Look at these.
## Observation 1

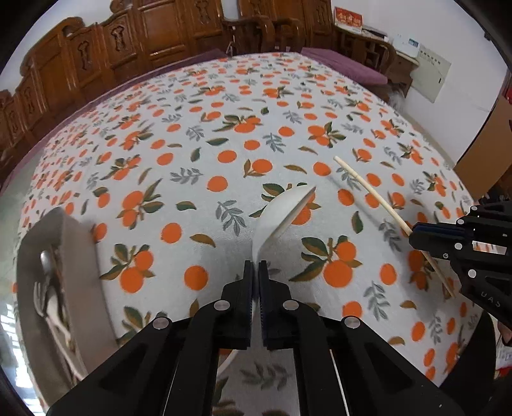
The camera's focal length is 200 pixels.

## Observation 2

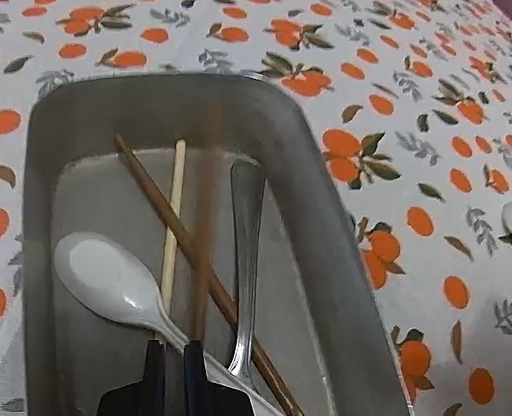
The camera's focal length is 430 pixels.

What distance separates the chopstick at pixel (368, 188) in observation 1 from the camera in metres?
Approx. 0.168 m

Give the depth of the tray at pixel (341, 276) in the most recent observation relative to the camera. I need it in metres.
Approx. 0.173 m

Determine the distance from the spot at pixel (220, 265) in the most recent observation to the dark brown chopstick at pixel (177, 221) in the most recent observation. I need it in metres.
Approx. 0.029 m

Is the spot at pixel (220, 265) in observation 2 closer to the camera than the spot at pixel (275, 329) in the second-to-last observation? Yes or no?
No

